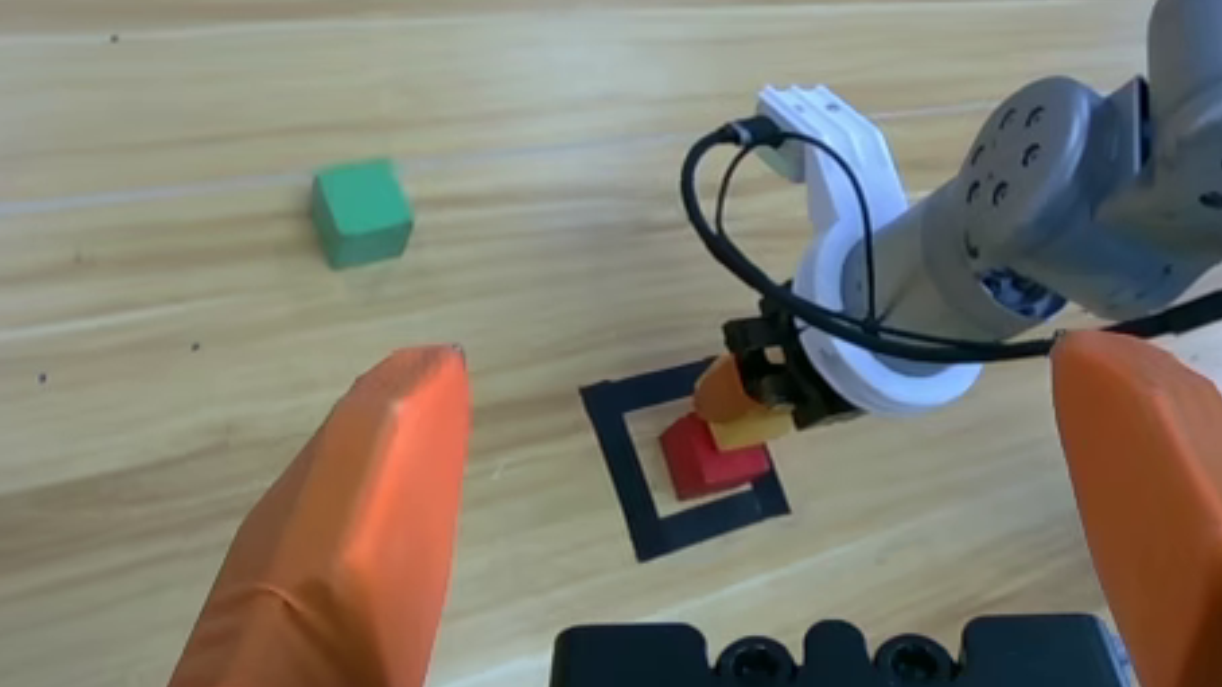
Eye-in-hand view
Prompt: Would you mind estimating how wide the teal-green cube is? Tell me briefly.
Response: Something like 0.046 meters.

